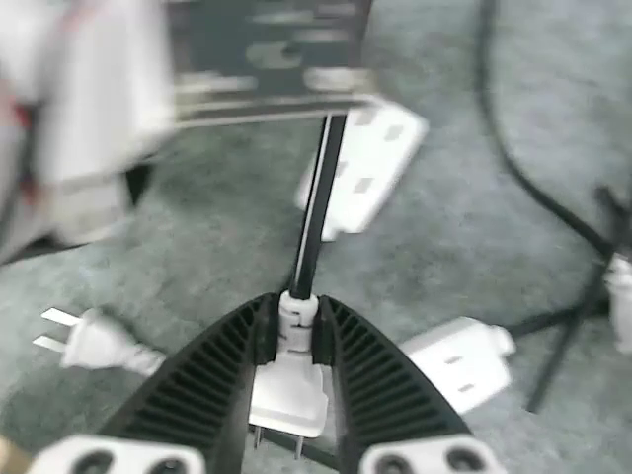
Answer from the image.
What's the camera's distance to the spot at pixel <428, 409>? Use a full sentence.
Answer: The spot at pixel <428, 409> lies at roughly 8.8 centimetres from the camera.
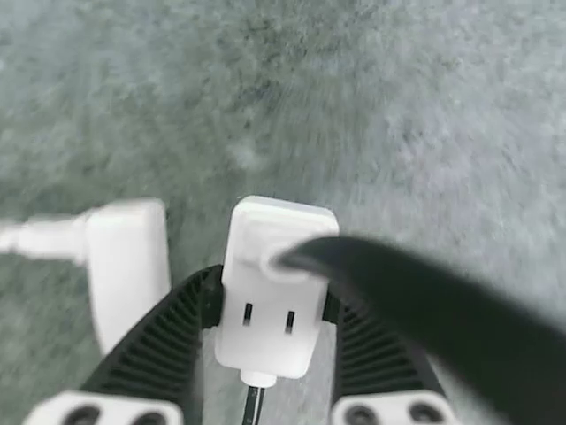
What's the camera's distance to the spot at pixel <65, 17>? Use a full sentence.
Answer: The spot at pixel <65, 17> lies at roughly 14.3 centimetres from the camera.
